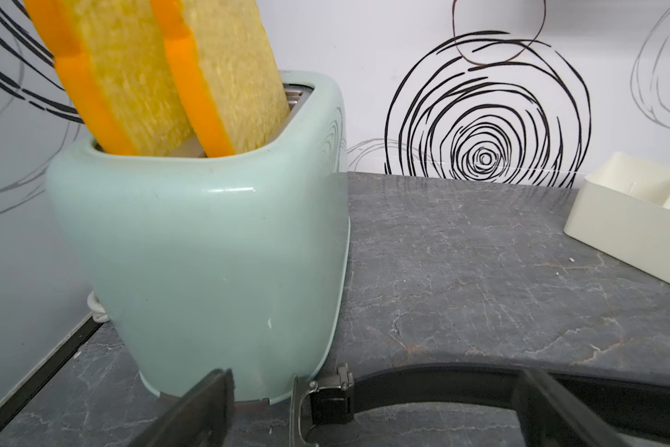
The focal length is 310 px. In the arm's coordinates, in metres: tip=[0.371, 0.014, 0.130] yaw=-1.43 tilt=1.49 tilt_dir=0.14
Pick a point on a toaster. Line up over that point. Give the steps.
Toaster: at (202, 268)
Spot straight below the gripper: below the image
Error right in the image: about -0.081 m
Error up in the image: about 0.055 m
Image right, in the arm's axes = (cos(yaw), sin(yaw)) = (cos(-1.43), sin(-1.43)) = (0.140, -0.990)
Image up, in the arm's axes = (-sin(yaw), cos(yaw)) = (0.990, 0.140)
Move = error right * image right + error up * image up = -0.081 * (0.140, -0.990) + 0.055 * (0.990, 0.140) = (0.043, 0.088) m
New position = tip + move = (0.371, 0.014) + (0.043, 0.088) = (0.414, 0.102) m
Distance to move = sqrt(0.043^2 + 0.088^2) = 0.098 m
Lined up before the move (within 0.02 m)? 0.098 >= 0.02, so no
